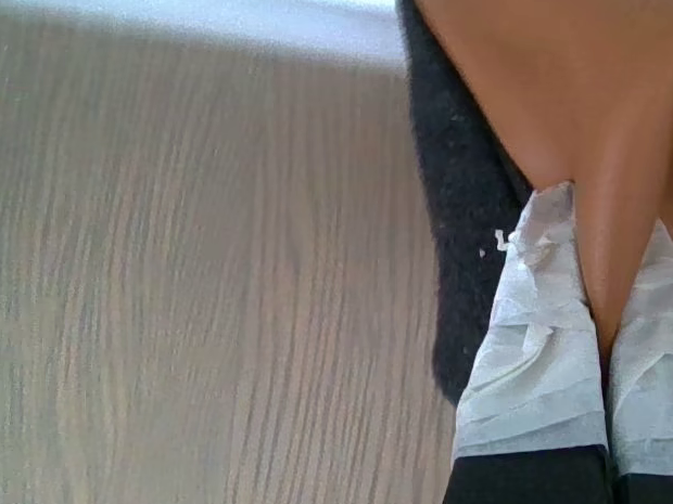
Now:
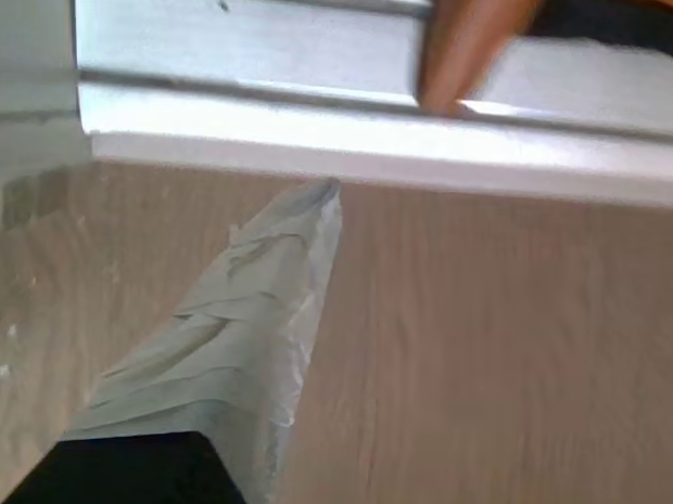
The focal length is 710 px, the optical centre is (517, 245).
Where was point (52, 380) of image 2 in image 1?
out of view
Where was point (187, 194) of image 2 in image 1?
[32, 60]
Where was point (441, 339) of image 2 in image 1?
[338, 255]
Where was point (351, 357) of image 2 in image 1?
[229, 271]
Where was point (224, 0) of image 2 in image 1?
out of view
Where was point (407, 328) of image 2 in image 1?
[298, 240]
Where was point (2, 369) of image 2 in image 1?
out of view
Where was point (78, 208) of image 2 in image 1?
out of view
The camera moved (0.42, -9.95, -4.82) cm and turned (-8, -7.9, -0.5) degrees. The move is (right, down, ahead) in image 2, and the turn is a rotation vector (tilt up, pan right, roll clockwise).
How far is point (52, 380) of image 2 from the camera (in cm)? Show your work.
In image 1: out of view, so can't triangulate
Depth: about 36.9 cm
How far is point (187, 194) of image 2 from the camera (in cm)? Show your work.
In image 1: (32, 60)
Lens distortion: small
With the camera's turn undone = (32, 60) rotated by (8, 7.9, 0.5) degrees = (148, -35)
Disparity in y = -35 - 194 = -229 px
Pixels from centre = -35 - 245 = -280 px
Depth = (focal length * move down - pixels from centre * move ahead) / disparity = (710 * (-9.95) - (-280) * (-4.82)) / (-229) = (-7064.5 - 1349.6) / (-229) = -8414.1 / (-229) = 36.7 cm
